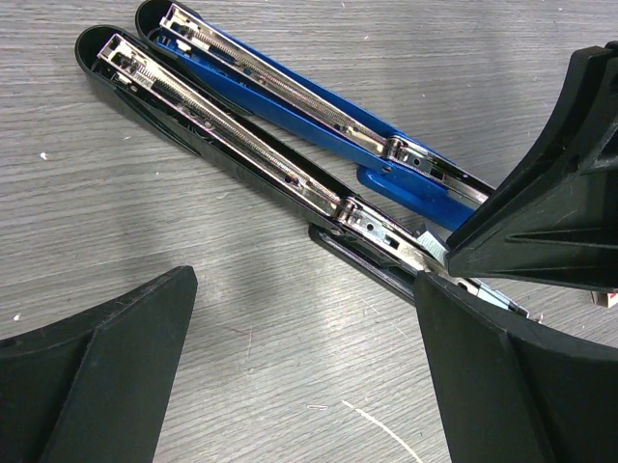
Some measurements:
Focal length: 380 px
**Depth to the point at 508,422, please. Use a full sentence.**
Looking through the camera, the point at 508,422 is about 0.080 metres away.

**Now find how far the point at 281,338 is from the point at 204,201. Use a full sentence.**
From the point at 204,201 to the point at 281,338 it is 0.085 metres.

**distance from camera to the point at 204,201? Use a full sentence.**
Along the camera's viewing axis, the point at 204,201 is 0.198 metres out.

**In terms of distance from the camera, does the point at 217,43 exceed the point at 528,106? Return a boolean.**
false

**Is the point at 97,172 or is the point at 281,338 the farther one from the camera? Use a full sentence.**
Of the point at 97,172 and the point at 281,338, the one farther from the camera is the point at 281,338.

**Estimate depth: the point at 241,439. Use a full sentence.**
The depth at the point at 241,439 is 0.196 metres.

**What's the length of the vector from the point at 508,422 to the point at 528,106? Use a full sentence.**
The actual distance between the point at 508,422 and the point at 528,106 is close to 0.291 metres.

